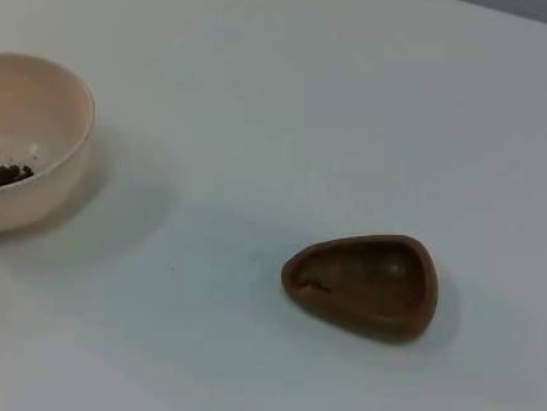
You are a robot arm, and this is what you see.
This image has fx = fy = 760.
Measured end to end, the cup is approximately 3.6 inches.
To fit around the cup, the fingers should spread 2.5 inches.
